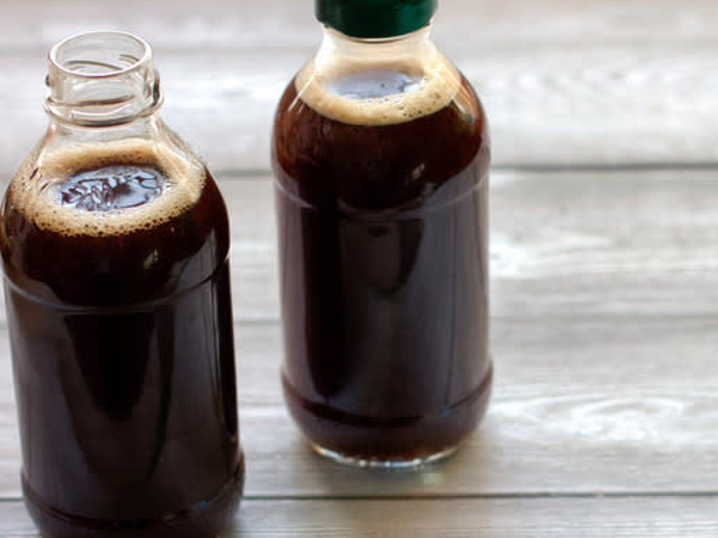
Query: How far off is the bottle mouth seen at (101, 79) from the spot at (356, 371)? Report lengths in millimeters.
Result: It comes to 154mm.
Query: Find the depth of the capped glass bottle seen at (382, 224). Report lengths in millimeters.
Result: It's roughly 748mm from the lens.
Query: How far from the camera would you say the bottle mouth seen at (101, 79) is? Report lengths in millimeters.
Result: The depth is 684mm.
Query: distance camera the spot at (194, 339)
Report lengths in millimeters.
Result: Roughly 728mm from the viewpoint.
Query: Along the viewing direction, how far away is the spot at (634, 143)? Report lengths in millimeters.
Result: Roughly 1006mm.
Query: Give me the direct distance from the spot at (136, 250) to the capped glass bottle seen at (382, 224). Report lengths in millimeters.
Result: About 91mm.
